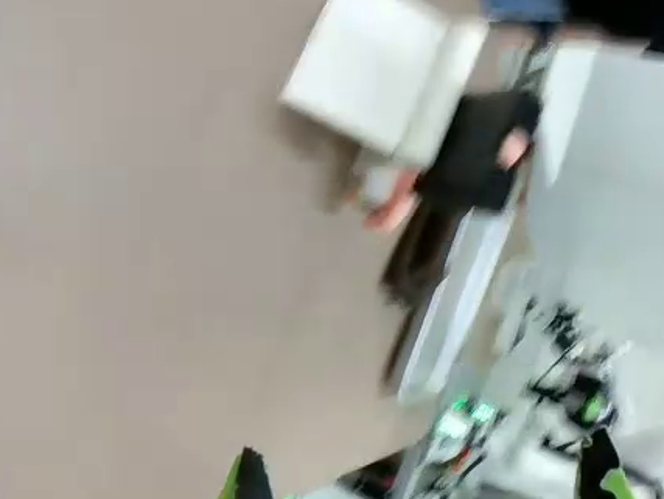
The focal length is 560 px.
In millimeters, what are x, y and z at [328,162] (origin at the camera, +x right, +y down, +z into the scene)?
(-3, -68, 438)

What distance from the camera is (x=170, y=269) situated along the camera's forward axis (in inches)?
12.62

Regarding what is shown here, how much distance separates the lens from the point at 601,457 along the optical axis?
0.11 m

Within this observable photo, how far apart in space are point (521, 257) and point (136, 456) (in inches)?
91.73

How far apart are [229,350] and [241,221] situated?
98 millimetres

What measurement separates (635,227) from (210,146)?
417.7 centimetres

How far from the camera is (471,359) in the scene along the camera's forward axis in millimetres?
2299

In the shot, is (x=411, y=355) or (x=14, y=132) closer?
(x=14, y=132)

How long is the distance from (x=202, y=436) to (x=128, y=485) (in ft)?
0.25

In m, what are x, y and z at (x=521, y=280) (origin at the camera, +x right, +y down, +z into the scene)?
(0.896, 0.144, 2.558)

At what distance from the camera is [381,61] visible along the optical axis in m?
0.37

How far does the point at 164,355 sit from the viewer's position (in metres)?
0.34

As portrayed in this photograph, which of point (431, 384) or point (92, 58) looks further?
point (431, 384)

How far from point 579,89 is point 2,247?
1.68 metres

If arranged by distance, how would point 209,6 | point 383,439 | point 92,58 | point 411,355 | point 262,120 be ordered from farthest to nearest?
1. point 383,439
2. point 411,355
3. point 262,120
4. point 209,6
5. point 92,58

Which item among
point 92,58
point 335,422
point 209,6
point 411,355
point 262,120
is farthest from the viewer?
point 411,355

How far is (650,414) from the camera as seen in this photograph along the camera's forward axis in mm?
3460

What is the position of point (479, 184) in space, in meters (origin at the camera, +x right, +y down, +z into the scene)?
(0.095, -0.043, 0.354)

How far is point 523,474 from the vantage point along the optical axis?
8.086ft

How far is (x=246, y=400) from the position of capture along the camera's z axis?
17.45 inches

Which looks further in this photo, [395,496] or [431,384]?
[395,496]

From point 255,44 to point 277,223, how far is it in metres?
0.13

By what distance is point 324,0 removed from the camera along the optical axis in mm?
357
